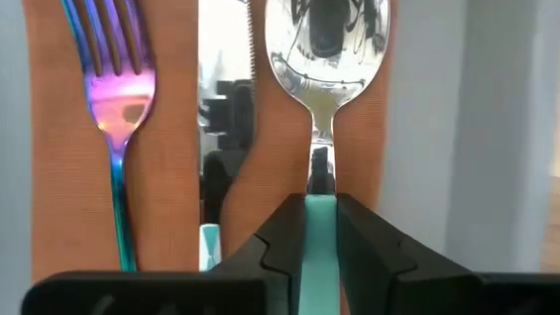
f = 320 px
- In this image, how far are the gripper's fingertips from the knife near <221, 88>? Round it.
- 5 cm
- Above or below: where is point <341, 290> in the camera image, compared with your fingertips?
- below
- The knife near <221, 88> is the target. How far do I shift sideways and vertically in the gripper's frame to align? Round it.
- left by 3 cm, up by 4 cm
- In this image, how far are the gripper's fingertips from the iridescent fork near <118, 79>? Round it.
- 8 cm
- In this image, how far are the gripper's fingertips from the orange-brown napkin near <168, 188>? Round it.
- 5 cm
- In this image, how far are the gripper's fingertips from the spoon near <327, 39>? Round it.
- 6 cm
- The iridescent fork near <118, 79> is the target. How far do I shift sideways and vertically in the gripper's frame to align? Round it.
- left by 7 cm, up by 4 cm
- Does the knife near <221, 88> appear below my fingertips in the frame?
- no
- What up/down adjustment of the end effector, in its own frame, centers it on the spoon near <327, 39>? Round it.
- up by 5 cm
